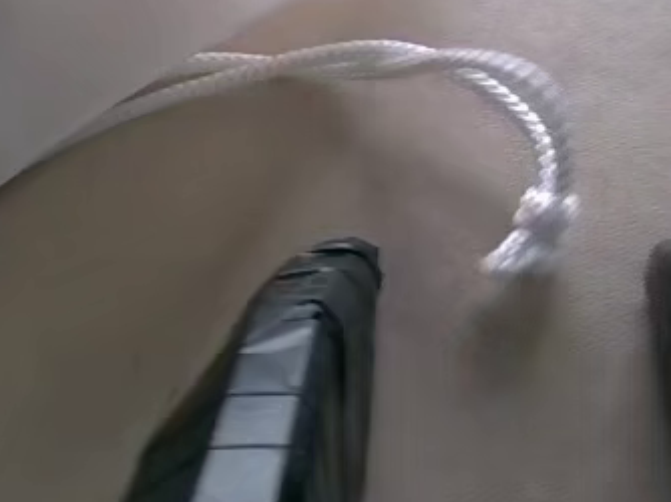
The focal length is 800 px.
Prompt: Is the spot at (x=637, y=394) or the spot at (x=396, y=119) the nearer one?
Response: the spot at (x=637, y=394)

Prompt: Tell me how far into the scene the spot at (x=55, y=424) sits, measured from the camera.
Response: 0.101 m

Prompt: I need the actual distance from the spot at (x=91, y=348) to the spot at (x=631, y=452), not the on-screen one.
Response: 0.067 m

